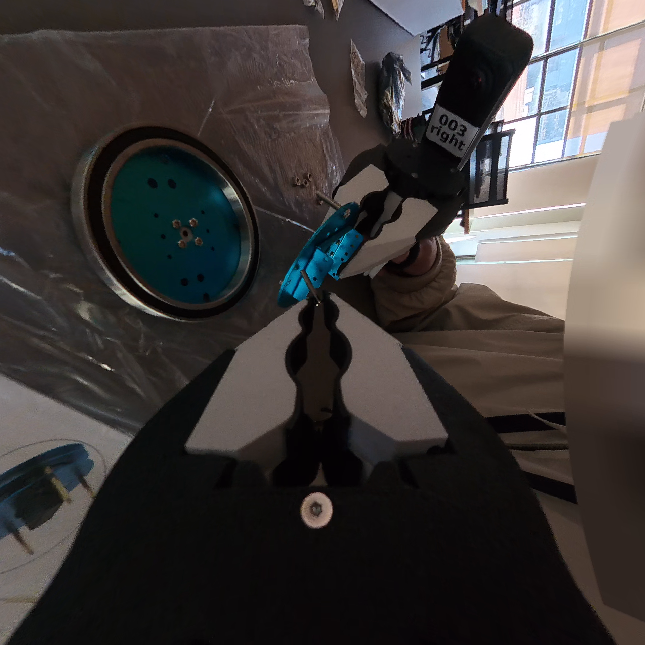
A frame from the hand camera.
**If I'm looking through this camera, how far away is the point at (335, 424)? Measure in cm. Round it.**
approximately 28 cm

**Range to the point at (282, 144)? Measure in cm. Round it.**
approximately 22 cm

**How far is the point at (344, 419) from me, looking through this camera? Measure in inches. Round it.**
approximately 3 in

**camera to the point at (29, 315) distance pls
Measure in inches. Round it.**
approximately 4 in

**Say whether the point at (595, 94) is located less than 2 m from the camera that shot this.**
no

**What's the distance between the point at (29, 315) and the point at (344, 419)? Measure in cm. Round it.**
approximately 12 cm

